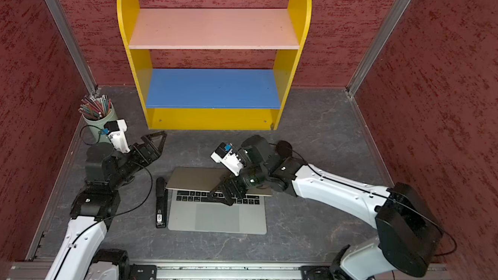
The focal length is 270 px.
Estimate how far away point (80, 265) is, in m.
0.47
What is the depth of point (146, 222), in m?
0.86
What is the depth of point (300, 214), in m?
0.88
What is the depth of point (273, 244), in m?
0.82
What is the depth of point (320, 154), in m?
1.03
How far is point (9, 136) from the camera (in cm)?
75.3
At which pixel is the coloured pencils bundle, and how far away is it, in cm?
(96, 107), 98.5 cm
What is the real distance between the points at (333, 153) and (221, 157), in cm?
52.5
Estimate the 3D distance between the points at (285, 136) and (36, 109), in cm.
89.0
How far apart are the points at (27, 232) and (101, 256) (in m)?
0.35
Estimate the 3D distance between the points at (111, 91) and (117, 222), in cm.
59.4
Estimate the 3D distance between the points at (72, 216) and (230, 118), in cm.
69.3
